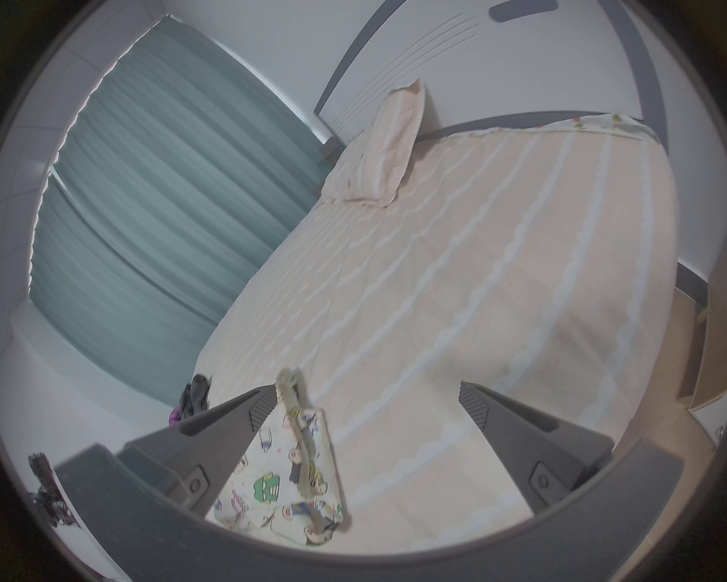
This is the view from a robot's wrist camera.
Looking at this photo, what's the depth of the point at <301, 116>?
About 115 cm.

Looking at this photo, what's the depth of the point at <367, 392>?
About 22 cm.

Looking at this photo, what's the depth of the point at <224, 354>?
About 74 cm.

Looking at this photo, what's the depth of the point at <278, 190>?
About 136 cm.

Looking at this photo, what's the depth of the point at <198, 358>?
About 126 cm.

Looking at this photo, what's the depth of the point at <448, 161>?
About 41 cm.

